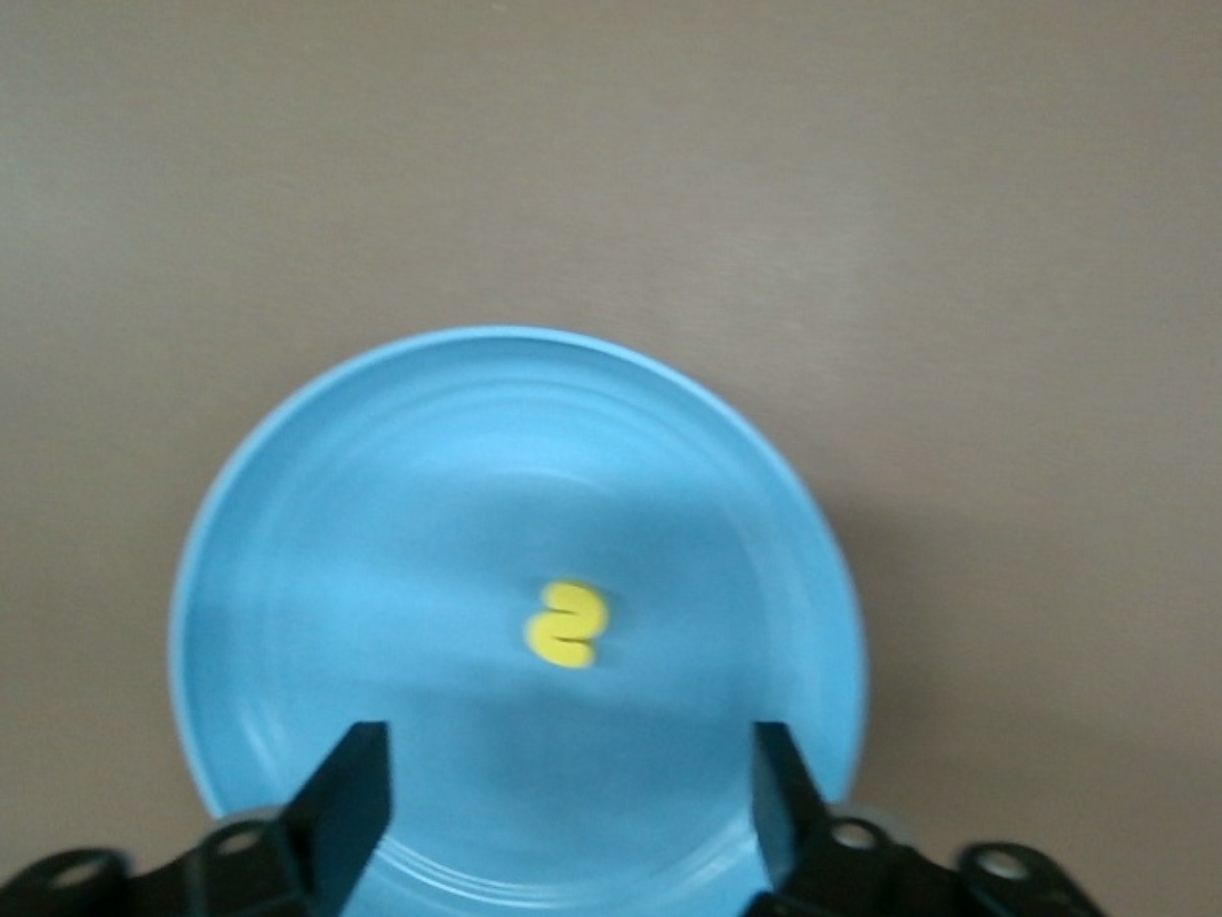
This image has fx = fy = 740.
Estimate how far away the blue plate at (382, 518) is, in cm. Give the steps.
Actual span ≈ 19.3 cm
Opposite edges: (170, 621), (860, 621)
Span in the image = 860 − 170 = 690 px
Depth = focal length × actual span ÷ span in the image = 740 × 19.3 ÷ 690 = 20.7 cm
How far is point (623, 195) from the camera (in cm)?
21.5
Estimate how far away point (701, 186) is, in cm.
21.3
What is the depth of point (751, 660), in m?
0.214
